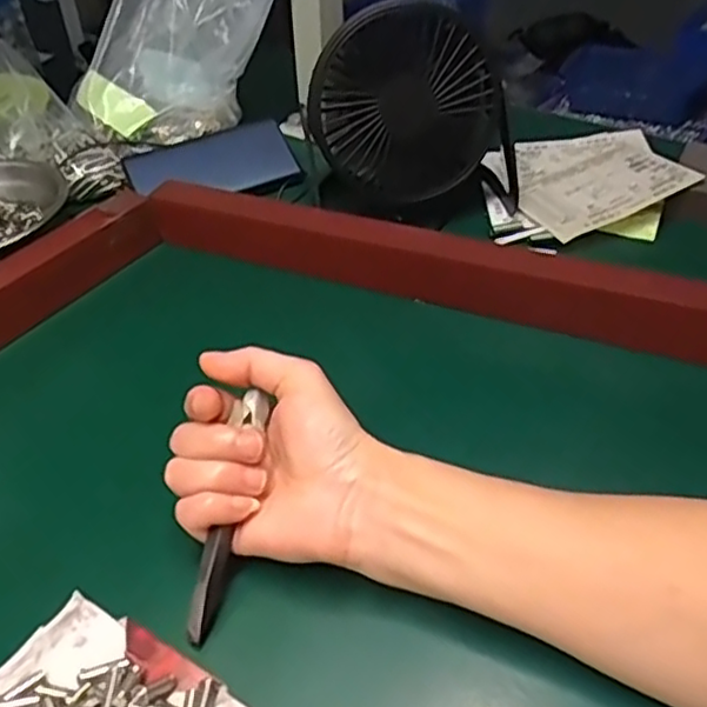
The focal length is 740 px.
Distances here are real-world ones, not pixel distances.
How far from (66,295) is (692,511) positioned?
0.400 meters

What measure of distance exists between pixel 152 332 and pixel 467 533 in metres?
0.330

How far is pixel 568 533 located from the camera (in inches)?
11.27

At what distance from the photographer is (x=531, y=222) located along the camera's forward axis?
523mm

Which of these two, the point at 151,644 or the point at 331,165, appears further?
the point at 331,165

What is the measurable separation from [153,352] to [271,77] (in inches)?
9.69

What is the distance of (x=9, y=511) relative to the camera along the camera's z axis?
0.542 meters

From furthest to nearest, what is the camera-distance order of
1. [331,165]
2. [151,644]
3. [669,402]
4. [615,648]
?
[331,165]
[669,402]
[151,644]
[615,648]

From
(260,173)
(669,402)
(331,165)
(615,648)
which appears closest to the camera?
(615,648)

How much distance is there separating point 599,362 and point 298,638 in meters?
0.236

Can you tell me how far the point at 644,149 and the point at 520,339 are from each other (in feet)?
0.679

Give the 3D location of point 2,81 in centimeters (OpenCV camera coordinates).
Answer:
(-26.8, -20.8, 56.1)

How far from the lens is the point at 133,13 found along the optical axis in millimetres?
595

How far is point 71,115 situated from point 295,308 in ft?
0.872

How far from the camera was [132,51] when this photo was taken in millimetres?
590

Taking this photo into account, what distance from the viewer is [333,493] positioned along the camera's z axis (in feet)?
1.002

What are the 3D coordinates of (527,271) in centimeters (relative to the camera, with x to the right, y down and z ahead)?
(9.9, -4.7, 42.5)

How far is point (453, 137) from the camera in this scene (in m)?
0.500

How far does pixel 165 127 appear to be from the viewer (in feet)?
1.935

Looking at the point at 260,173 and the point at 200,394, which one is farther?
the point at 260,173

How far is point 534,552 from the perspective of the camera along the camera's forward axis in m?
0.284

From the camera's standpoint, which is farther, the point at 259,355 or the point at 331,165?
the point at 331,165

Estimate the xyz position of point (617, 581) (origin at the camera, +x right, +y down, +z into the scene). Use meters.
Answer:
(0.096, 0.083, 0.272)
